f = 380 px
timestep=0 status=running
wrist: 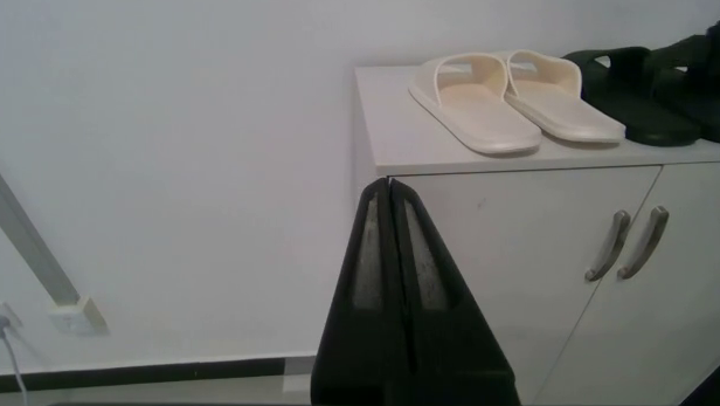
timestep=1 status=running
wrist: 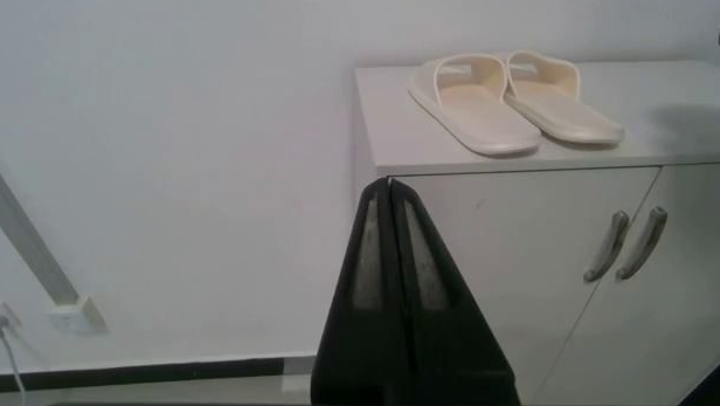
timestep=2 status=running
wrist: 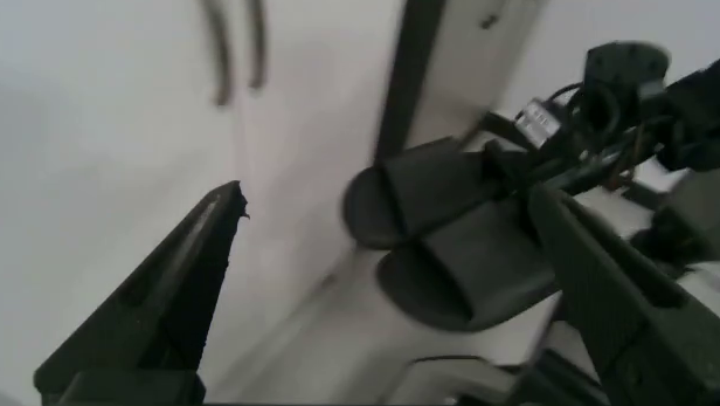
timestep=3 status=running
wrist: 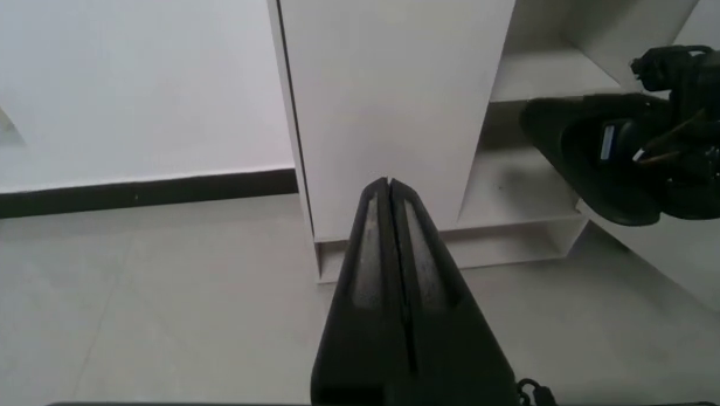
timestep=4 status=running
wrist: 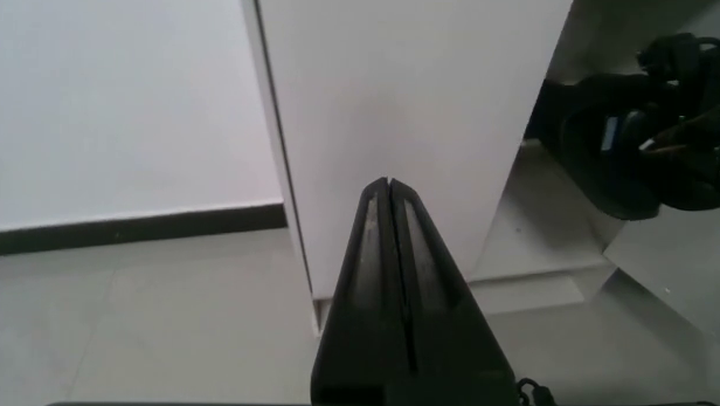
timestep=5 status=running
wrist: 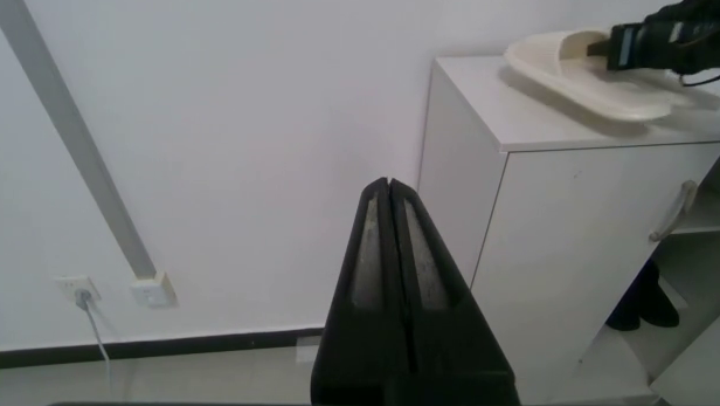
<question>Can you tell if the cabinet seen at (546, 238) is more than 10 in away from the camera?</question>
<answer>Yes.</answer>
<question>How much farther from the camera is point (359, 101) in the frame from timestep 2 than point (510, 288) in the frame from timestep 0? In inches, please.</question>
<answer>2.9 in.</answer>
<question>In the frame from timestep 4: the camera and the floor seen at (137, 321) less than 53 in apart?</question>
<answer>Yes.</answer>
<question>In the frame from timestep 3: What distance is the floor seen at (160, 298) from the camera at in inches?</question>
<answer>25.9 in.</answer>
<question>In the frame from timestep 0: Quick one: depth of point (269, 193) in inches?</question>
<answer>23.4 in.</answer>
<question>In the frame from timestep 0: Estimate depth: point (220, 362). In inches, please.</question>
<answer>31.6 in.</answer>
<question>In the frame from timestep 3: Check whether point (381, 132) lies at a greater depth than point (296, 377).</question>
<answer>No.</answer>
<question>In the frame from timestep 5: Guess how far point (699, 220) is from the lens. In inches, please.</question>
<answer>23.1 in.</answer>
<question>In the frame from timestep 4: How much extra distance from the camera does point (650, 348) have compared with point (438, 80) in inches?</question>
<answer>11.9 in.</answer>
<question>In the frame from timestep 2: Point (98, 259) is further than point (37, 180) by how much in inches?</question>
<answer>1.8 in.</answer>
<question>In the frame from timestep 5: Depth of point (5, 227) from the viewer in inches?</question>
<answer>25.1 in.</answer>
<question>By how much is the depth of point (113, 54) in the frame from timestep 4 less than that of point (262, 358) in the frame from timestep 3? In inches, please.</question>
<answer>4.1 in.</answer>
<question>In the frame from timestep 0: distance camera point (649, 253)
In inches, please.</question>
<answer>14.2 in.</answer>
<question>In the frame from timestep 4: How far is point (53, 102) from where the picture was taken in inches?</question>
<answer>20.6 in.</answer>
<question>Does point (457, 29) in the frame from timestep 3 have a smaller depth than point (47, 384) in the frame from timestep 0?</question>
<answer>Yes.</answer>
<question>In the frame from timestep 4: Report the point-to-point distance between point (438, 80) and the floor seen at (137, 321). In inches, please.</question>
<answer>23.6 in.</answer>
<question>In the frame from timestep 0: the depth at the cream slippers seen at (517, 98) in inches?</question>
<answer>14.1 in.</answer>
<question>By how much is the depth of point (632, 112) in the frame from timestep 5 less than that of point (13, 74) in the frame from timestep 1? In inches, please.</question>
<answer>5.2 in.</answer>
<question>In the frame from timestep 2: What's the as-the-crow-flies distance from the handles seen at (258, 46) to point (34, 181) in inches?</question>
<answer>6.6 in.</answer>
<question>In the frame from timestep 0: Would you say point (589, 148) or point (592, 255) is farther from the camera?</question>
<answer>Point (592, 255).</answer>
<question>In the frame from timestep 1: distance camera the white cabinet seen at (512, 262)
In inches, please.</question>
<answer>14.3 in.</answer>
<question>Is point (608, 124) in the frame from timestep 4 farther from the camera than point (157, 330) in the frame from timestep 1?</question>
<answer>No.</answer>
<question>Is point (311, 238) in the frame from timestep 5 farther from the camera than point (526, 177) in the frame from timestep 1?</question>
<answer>Yes.</answer>
